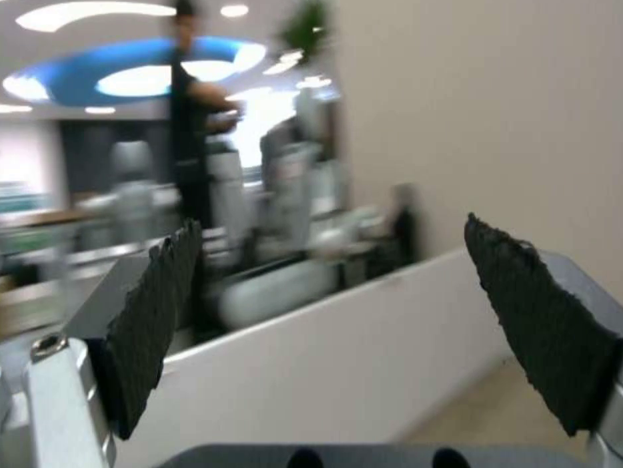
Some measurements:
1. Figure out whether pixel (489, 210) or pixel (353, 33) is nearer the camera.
Of the two, pixel (353, 33) and pixel (489, 210), the one nearest the camera is pixel (489, 210).
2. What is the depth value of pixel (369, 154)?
The range from the camera to pixel (369, 154) is 7.3 feet.
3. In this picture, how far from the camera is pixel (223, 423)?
From where the picture was taken, pixel (223, 423) is about 2.4 feet away.
